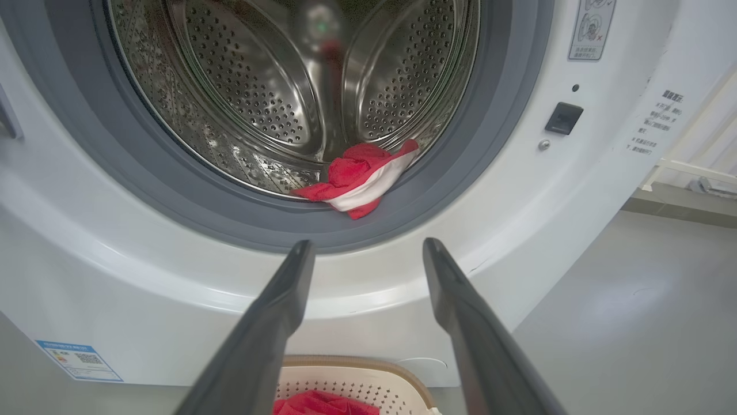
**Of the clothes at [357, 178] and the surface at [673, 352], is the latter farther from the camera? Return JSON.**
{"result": true}

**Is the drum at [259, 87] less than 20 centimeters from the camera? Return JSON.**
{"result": false}

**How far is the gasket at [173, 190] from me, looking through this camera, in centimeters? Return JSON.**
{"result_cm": 22.6}

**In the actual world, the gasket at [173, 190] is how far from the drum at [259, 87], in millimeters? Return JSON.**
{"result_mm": 367}

